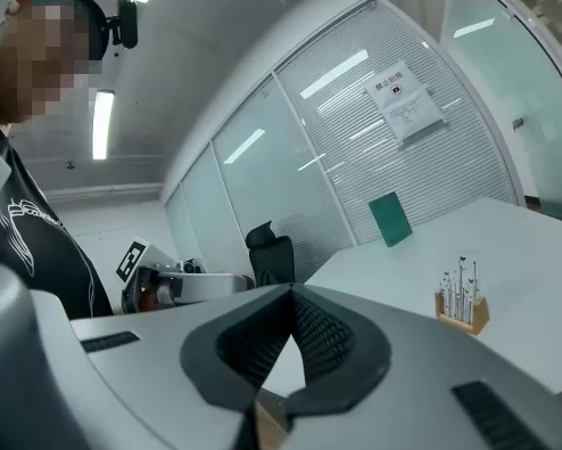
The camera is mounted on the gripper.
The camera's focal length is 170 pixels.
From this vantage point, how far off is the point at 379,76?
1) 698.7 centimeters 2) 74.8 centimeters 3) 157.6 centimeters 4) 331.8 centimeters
2) 74.8 centimeters
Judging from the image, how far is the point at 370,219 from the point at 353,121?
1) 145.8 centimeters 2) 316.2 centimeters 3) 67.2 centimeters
3) 67.2 centimeters
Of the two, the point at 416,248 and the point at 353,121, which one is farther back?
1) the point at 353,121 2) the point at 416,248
1) the point at 353,121
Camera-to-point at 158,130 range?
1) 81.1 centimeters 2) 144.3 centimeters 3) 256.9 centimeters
3) 256.9 centimeters
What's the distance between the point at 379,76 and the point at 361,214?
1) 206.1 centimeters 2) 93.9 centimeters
2) 93.9 centimeters
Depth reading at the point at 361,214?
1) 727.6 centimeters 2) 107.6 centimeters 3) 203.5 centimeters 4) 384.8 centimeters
2) 107.6 centimeters
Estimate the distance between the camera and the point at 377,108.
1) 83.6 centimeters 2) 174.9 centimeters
1) 83.6 centimeters
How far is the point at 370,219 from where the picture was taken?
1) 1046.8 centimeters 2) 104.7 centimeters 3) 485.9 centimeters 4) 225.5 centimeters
2) 104.7 centimeters
